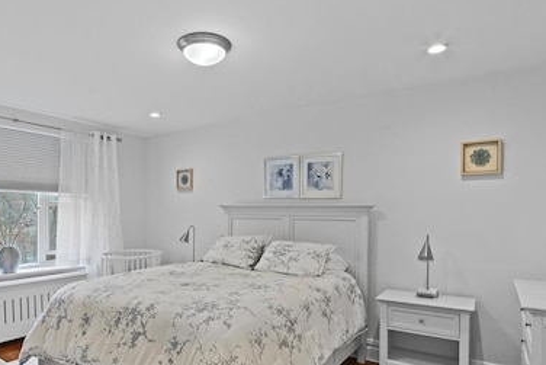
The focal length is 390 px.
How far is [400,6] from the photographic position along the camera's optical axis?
7.15 ft

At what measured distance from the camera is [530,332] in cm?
201

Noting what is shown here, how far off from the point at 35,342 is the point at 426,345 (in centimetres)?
293

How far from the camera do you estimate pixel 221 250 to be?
3810 millimetres

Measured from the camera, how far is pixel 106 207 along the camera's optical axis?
179 inches

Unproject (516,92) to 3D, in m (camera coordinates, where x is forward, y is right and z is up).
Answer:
(3.09, 1.74, 0.63)

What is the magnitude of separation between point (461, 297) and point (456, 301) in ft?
0.56

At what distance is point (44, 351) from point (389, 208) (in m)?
2.86

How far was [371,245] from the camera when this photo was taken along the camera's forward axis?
139 inches

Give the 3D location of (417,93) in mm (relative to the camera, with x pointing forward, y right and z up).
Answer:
(3450, 1169, 707)

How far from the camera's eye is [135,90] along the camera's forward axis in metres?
3.40

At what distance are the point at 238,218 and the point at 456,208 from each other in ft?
6.94

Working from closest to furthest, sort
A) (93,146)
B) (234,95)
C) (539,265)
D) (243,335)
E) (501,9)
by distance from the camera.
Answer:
(243,335), (501,9), (539,265), (234,95), (93,146)

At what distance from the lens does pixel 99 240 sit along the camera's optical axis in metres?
4.44

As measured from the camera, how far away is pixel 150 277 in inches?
114

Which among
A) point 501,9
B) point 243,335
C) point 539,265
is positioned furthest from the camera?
point 539,265

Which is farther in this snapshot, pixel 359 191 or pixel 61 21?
pixel 359 191

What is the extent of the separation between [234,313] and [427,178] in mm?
2111

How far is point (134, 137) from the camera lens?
5134 millimetres

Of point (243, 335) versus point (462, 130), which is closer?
point (243, 335)

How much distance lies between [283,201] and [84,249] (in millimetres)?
2376

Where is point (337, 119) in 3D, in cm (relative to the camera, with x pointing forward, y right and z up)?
(384, 59, 56)
